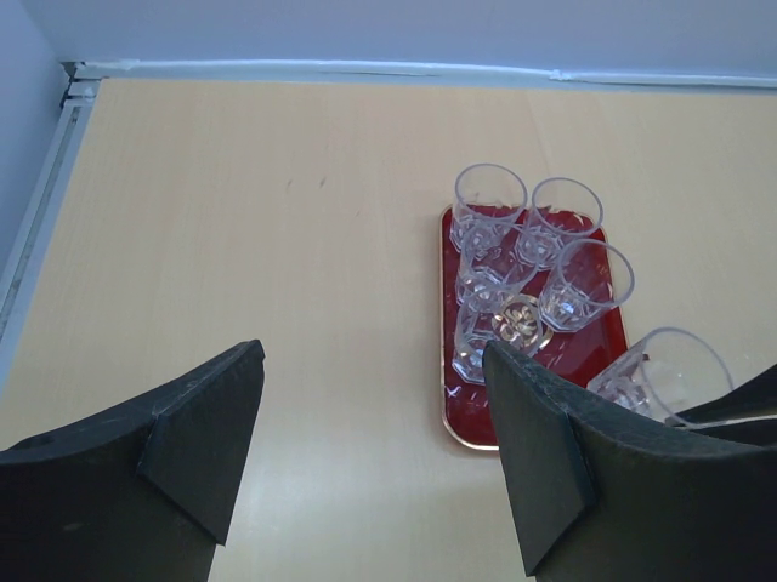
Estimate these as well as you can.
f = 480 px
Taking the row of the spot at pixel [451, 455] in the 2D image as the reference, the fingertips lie above it.
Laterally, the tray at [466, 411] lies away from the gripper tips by 3 inches to the right.
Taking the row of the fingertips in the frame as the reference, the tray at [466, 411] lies below it.
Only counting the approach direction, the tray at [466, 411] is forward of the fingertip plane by 3 inches.
